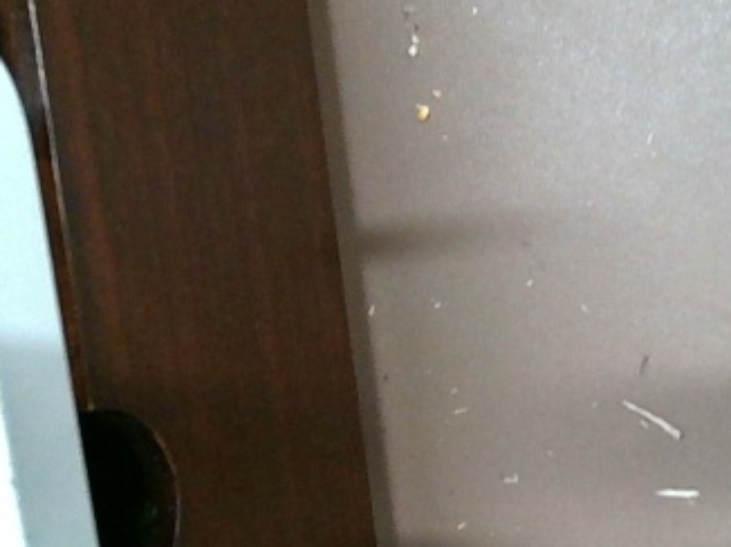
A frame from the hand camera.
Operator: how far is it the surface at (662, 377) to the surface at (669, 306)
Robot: That's roughly 1.9 centimetres.
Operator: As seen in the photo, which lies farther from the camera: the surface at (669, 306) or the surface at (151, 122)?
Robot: Probably the surface at (669, 306).
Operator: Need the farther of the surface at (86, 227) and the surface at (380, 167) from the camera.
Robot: The surface at (380, 167).
